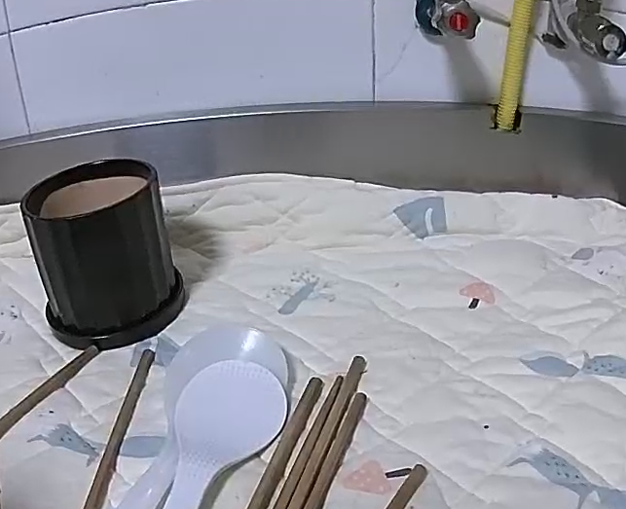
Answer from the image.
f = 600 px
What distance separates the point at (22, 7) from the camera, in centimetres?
About 47.4 centimetres.
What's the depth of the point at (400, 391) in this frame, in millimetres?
About 368 millimetres.
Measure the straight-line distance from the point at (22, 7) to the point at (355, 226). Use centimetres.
About 37.0 centimetres.
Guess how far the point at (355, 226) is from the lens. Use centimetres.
About 52.5 centimetres.
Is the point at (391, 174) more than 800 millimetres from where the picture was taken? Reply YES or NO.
NO.
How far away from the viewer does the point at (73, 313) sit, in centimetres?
About 40.7 centimetres.
